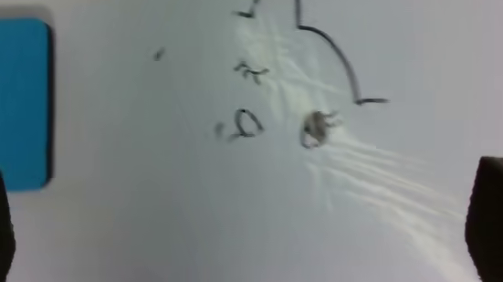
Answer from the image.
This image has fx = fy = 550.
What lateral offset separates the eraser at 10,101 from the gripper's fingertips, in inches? It comes to 5.1 inches left.
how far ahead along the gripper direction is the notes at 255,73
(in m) Approximately 0.221 meters.
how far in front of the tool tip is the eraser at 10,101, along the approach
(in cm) Approx. 21.3 centimeters.
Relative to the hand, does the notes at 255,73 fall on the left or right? The answer is right.
